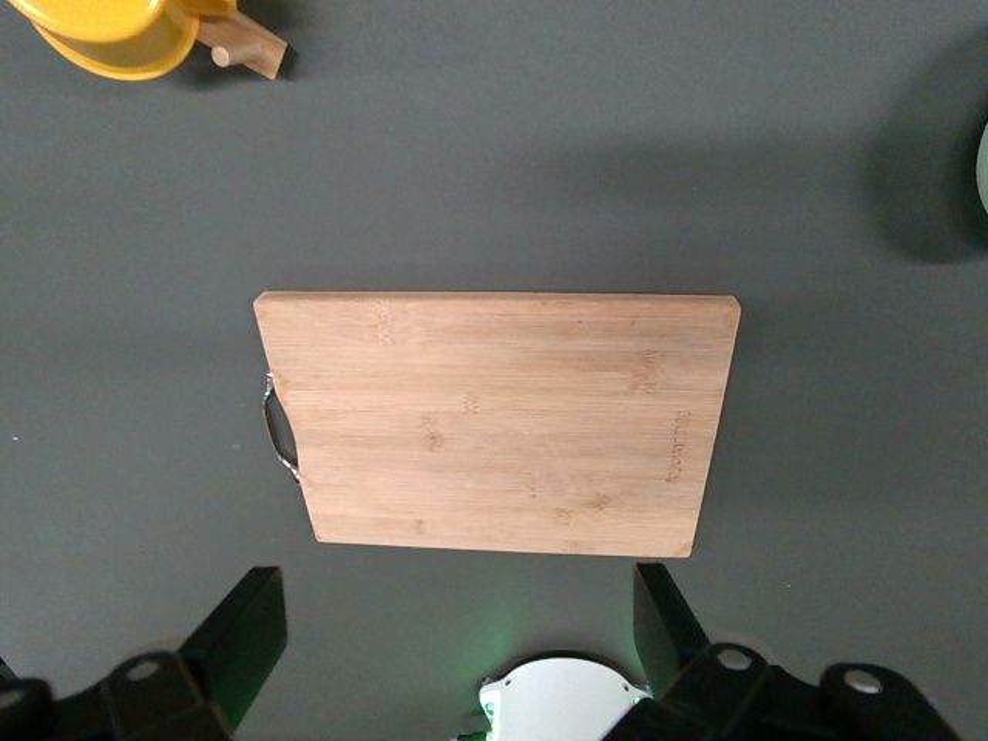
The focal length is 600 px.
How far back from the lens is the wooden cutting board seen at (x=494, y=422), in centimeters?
45.1 centimeters

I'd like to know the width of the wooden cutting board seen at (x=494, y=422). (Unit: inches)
12.8 inches

